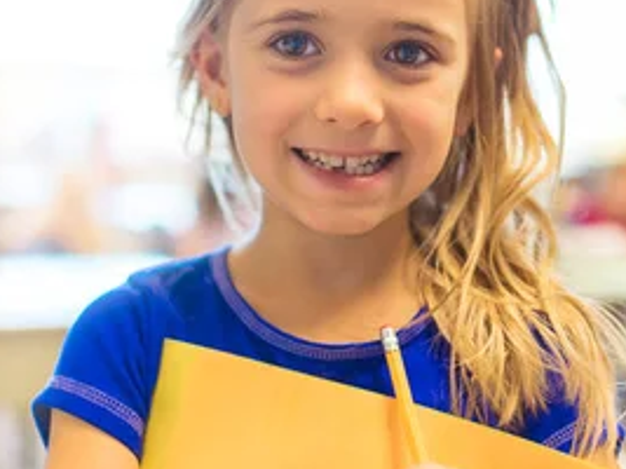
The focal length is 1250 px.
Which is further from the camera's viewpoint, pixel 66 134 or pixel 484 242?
pixel 66 134

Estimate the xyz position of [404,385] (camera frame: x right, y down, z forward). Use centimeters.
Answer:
(6, 10, 82)

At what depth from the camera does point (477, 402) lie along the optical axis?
859 mm

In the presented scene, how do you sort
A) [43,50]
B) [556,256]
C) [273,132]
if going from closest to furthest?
[273,132] < [556,256] < [43,50]

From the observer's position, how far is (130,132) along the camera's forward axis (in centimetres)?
651

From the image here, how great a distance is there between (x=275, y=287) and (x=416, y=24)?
217 mm

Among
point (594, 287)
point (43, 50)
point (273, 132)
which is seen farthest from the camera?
point (43, 50)

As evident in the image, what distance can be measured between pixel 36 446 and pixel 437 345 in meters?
3.12

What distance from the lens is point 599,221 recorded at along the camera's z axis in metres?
5.66

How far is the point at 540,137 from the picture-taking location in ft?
3.13

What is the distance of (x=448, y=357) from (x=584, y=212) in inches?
198

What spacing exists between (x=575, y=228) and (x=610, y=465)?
467 cm

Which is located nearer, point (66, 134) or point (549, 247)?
point (549, 247)

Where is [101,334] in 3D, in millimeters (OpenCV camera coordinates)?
(-140, 67, 855)

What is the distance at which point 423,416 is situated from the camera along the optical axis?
824mm

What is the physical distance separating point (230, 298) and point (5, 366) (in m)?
2.02

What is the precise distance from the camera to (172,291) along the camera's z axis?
91 cm

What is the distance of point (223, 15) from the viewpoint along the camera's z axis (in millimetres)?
891

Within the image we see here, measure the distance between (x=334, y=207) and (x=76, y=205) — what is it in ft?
12.0

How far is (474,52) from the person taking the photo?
91cm

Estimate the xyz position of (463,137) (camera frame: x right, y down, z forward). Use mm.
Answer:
(116, -75, 957)

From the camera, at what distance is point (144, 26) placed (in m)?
6.53
